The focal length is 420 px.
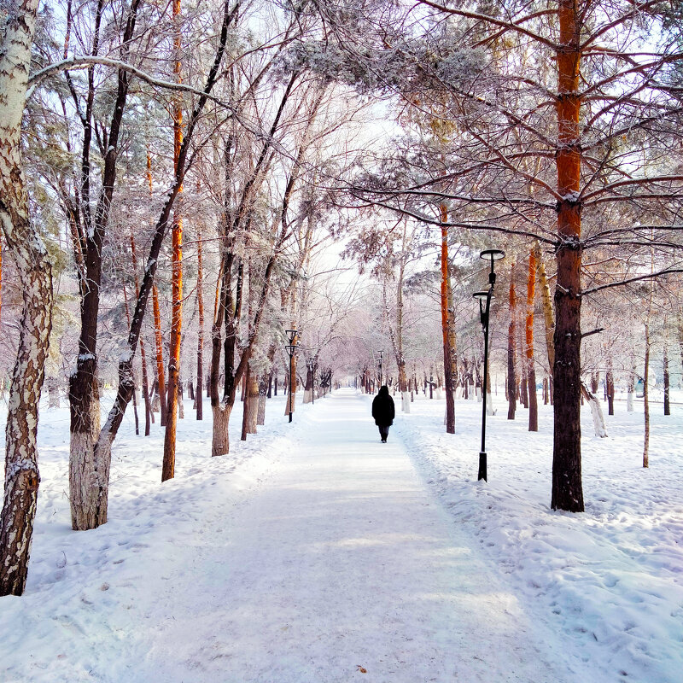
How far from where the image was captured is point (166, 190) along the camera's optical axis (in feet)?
20.9

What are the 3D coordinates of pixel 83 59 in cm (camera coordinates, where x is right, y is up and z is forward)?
(-213, 233, 344)

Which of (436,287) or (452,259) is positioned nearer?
(452,259)

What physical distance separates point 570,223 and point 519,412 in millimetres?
21660

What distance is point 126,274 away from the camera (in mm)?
8211

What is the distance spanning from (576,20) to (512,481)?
258 inches

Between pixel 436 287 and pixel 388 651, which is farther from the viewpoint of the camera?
pixel 436 287

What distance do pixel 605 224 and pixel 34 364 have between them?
7140 millimetres

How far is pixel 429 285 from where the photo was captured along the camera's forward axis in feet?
46.6

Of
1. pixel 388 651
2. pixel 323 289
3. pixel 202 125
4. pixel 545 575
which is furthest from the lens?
pixel 323 289

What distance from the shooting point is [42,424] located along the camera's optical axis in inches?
689

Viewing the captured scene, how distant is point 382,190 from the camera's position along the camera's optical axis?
529 centimetres

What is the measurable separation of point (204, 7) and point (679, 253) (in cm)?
682

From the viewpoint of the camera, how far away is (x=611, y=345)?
18.8 m

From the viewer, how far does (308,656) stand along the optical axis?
2611mm

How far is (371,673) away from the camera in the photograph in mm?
2471

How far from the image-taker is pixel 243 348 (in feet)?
33.4

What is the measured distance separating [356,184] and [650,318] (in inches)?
389

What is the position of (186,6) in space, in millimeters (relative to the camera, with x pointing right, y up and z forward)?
(-1962, 4242, 5273)

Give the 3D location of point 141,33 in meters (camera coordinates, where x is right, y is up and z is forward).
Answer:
(-2.17, 3.33, 4.51)

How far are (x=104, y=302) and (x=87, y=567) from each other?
11.5 m

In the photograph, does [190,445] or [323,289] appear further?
[323,289]

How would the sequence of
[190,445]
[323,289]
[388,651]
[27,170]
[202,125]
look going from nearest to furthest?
[388,651]
[27,170]
[202,125]
[190,445]
[323,289]
